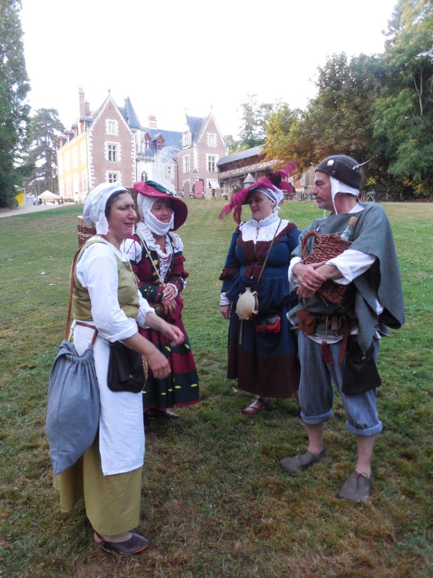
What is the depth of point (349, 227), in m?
2.470
